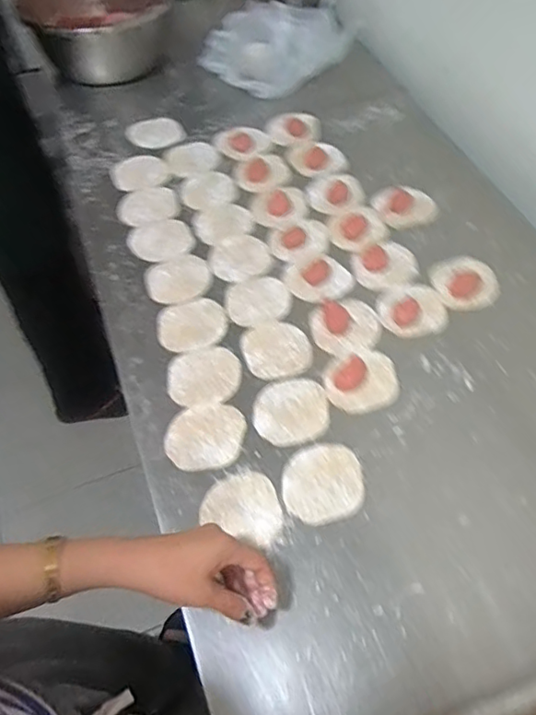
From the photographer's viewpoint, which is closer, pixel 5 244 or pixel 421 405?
pixel 421 405

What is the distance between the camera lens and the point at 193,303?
0.756 metres

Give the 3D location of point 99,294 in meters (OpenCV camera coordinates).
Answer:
(-0.235, -0.088, 0.793)

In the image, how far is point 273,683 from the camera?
498 millimetres

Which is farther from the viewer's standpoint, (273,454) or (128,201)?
(128,201)

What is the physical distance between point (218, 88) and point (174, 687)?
3.767 ft

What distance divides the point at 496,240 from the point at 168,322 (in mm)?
493

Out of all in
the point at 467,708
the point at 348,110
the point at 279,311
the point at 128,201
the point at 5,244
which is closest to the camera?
the point at 467,708

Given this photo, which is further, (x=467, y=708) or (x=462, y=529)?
(x=462, y=529)

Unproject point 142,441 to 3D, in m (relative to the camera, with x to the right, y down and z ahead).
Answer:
(-0.143, 0.096, 0.647)

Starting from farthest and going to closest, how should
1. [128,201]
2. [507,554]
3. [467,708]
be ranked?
1. [128,201]
2. [507,554]
3. [467,708]

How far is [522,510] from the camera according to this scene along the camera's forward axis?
56.8 centimetres

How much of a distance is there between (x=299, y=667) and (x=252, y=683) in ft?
0.143

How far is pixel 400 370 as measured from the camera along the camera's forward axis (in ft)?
2.230

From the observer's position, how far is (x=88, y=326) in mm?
1607

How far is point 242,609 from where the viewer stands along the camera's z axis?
1.568ft

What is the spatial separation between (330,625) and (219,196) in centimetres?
62.6

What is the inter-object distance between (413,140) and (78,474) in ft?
3.927

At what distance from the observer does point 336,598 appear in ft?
1.775

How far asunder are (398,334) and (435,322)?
0.174 ft

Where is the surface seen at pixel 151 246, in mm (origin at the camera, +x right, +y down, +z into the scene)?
(-168, -160, 816)

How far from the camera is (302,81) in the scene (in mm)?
1039

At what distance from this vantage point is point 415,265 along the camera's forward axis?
2.579ft
